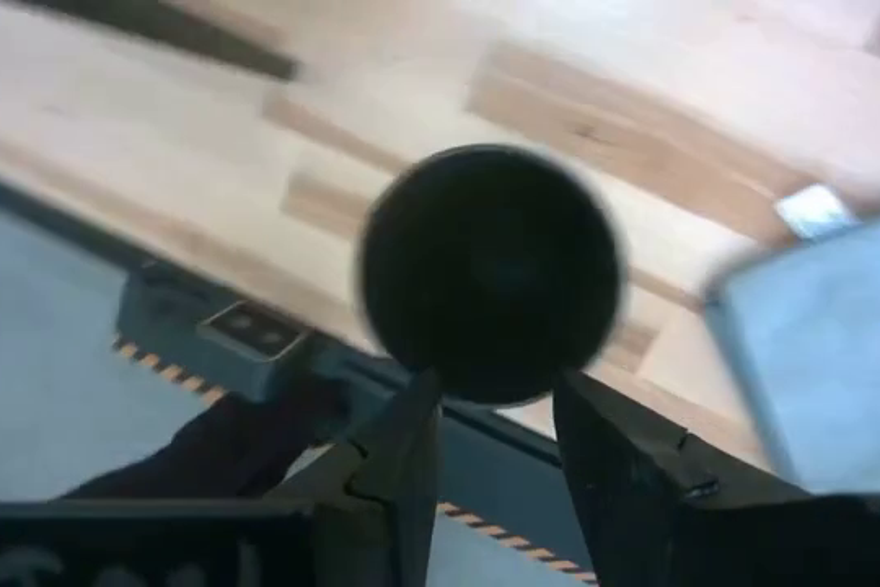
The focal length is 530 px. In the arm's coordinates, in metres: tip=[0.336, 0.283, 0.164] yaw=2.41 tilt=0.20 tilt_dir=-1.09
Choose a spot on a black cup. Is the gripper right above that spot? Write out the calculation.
Black cup: pixel (489, 328)
Where the gripper would land: (514, 312)
Gap right in the image ≈ -0.007 m
Gap up in the image ≈ -0.005 m
Image right, in the arm's axes = (cos(yaw), sin(yaw)) = (cos(2.41), sin(2.41)) = (-0.744, 0.668)
Image up, in the arm's axes = (-sin(yaw), cos(yaw)) = (-0.668, -0.744)
Move = gap right × image right + gap up × image up = -0.007 × (-0.744, 0.668) + (-0.005) × (-0.668, -0.744) = (0.009, -0.001) m
New position = tip + move = (0.336, 0.283) + (0.009, -0.001) = (0.345, 0.282) m
Distance to move = √(0.009² + (-0.001)²) = 0.009 m
Lined up (within 0.02 m)? 0.009 < 0.02, so yes
